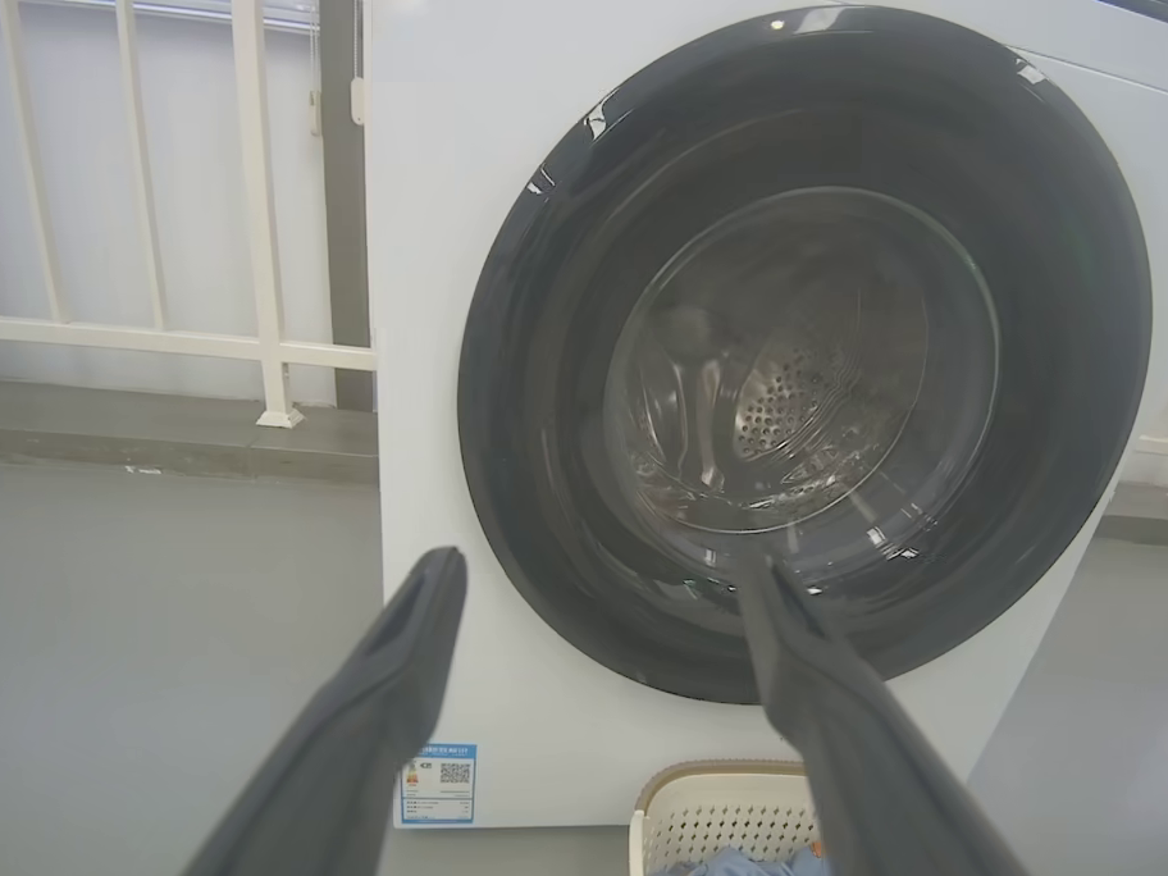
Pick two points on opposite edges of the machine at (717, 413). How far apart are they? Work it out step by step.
Real size ≈ 52.4 cm
Opposite edges: (379, 413), (1148, 413)
Apparent size = 1148 − 379 = 769 px
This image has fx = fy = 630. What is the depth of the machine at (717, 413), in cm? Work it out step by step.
Depth = focal length × real size ÷ apparent size = 630 × 52.4 ÷ 769 = 42.9 cm
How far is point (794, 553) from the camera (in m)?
0.526
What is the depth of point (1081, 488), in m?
0.450
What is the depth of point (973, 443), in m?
0.474
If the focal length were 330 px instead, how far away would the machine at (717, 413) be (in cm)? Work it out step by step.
Depth = focal length × real size ÷ apparent size = 330 × 52.4 ÷ 769 = 22.5 cm
